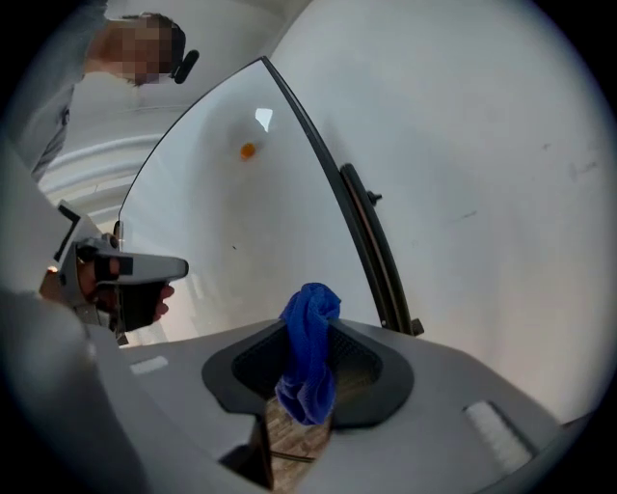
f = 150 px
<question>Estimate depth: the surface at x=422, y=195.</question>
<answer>0.181 m</answer>
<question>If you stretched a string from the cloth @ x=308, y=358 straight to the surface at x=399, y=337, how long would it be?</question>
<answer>0.062 m</answer>
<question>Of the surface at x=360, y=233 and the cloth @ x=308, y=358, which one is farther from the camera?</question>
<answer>the surface at x=360, y=233</answer>
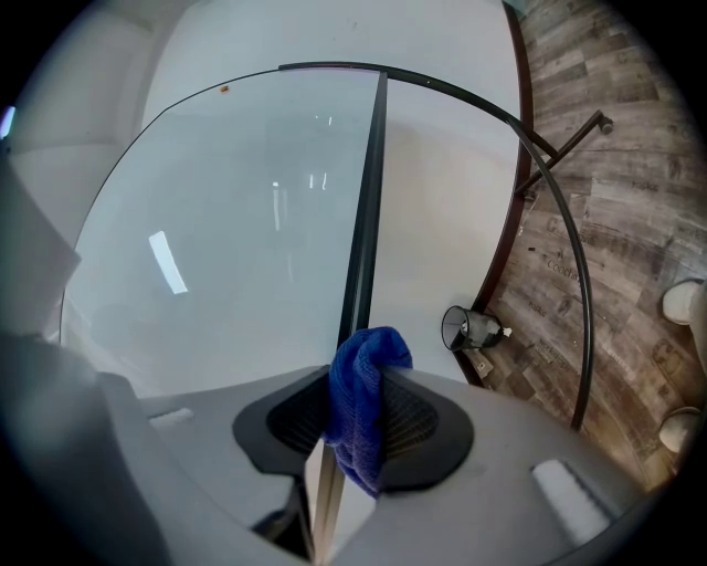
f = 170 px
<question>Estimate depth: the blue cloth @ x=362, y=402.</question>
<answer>0.087 m</answer>
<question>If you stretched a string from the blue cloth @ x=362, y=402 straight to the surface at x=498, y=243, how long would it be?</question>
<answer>0.987 m</answer>
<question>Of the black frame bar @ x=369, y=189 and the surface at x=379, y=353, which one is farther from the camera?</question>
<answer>the black frame bar @ x=369, y=189</answer>
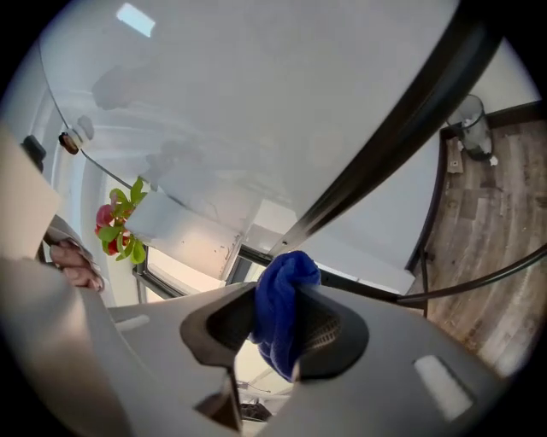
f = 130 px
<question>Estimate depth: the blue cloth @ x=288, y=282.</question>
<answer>0.095 m</answer>
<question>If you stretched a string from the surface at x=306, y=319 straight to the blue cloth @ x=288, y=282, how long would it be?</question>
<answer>0.030 m</answer>
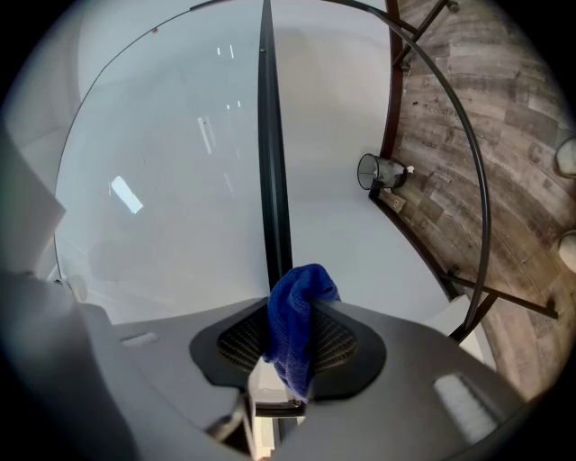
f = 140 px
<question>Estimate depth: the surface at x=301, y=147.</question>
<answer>0.743 m</answer>
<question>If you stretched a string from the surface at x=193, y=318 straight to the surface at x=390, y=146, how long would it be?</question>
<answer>1.218 m</answer>
